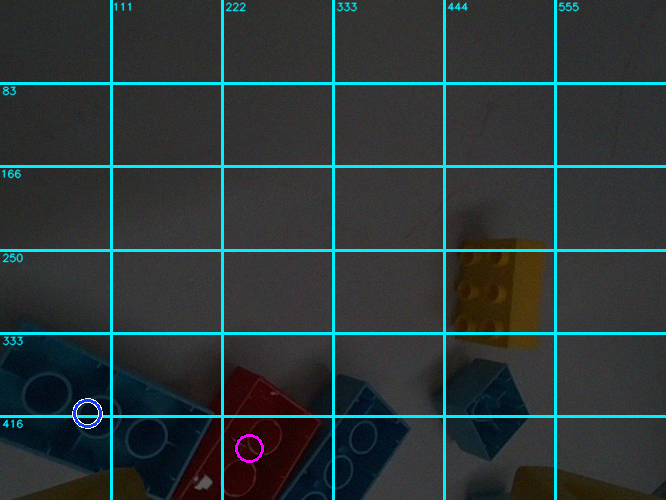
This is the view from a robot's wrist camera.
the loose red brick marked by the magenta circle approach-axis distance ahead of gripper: 3 inches
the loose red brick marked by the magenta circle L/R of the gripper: Left
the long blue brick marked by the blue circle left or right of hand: Left
